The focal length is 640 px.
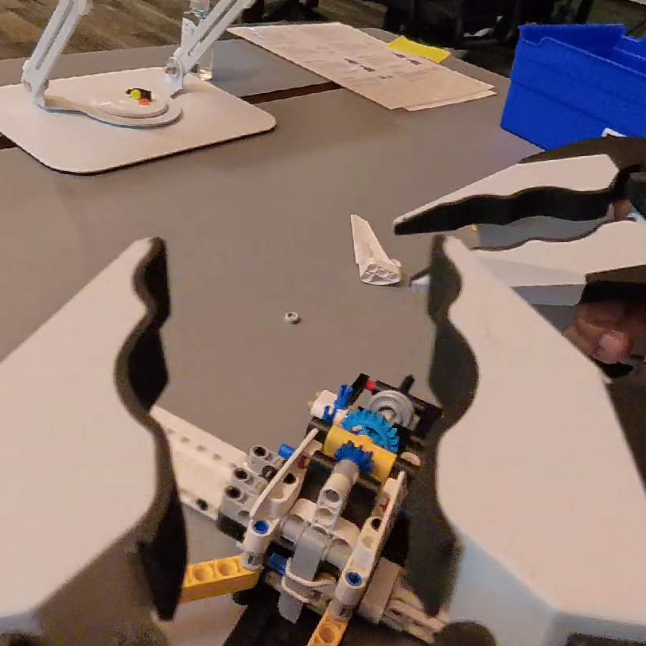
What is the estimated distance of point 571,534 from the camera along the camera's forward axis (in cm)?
7.2

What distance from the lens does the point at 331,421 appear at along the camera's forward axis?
232 millimetres

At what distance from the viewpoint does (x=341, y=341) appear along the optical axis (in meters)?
0.355

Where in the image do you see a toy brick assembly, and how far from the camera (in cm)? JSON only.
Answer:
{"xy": [331, 484], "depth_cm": 20.1}

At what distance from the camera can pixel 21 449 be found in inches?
3.14

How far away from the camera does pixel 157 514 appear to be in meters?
0.072

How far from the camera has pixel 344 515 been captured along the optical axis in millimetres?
215

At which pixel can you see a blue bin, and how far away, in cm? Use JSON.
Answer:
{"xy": [620, 87], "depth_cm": 57.6}

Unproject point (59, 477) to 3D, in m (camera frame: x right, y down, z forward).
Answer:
(-0.031, 0.018, 0.076)

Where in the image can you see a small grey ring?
(292, 317)

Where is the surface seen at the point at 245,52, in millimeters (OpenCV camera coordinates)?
(-91, -324, 745)

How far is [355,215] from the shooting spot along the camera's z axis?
476mm

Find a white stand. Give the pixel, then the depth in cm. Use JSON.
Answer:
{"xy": [124, 121], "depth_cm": 51.3}

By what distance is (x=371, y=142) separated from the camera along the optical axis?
1.964 feet
